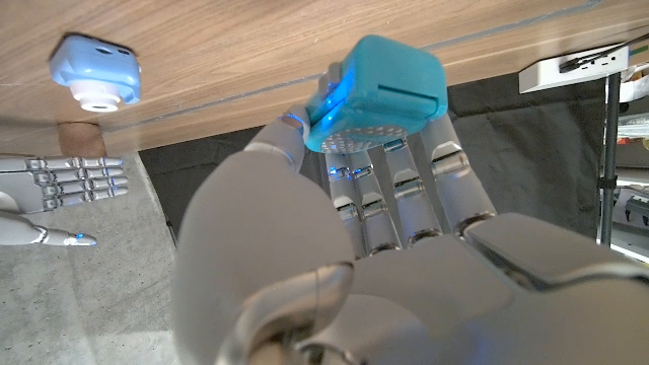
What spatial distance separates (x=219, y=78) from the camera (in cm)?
32.6

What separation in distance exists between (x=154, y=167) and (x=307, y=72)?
37.04 inches

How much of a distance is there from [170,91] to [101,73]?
0.142m

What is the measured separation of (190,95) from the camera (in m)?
0.371

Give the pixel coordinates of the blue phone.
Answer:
(377,93)

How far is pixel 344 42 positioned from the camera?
27.6 cm

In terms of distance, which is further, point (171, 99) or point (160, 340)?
point (160, 340)

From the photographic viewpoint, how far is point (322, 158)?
2.481 ft

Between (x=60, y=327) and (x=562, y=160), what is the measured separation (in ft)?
5.065

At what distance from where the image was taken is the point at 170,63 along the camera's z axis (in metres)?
0.265

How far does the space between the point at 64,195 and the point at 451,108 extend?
2.909ft

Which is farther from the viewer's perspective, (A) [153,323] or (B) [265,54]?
(A) [153,323]

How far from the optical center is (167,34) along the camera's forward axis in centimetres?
21.5

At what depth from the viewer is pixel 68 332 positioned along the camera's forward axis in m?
0.709

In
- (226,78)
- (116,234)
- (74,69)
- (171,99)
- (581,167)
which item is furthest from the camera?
(116,234)

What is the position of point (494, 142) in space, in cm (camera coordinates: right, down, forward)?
(48.3, -13.5, 64.4)

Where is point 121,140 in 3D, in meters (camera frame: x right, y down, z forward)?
(-0.560, -0.134, 0.615)

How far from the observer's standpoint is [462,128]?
653mm
